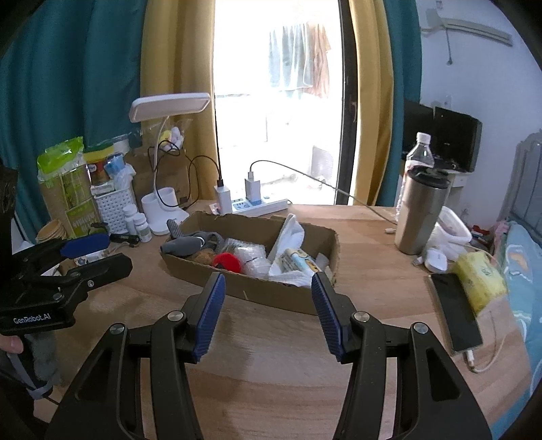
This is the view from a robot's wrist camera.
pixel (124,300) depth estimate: 27.6cm
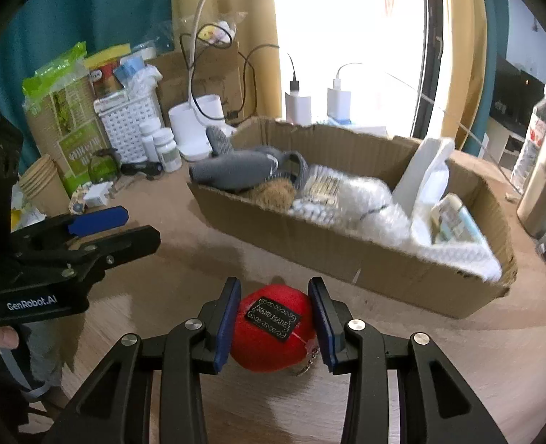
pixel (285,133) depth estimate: 23.1cm
